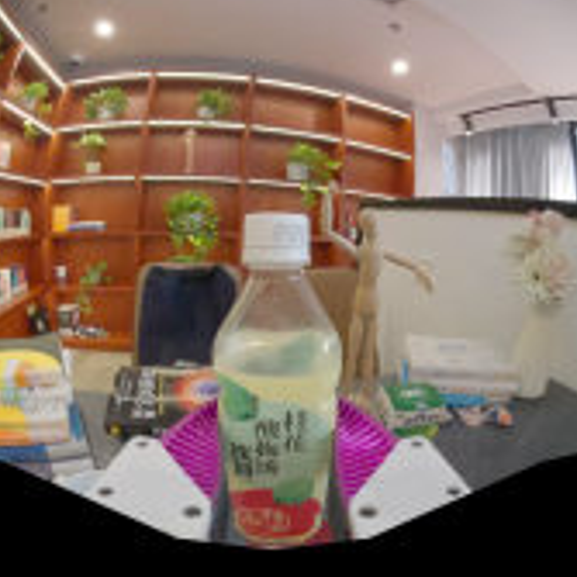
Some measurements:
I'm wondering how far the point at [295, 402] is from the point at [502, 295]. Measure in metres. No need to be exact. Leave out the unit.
0.85
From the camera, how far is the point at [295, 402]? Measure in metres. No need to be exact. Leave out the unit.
0.10
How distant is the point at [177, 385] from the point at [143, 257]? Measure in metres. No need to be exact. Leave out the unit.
2.06
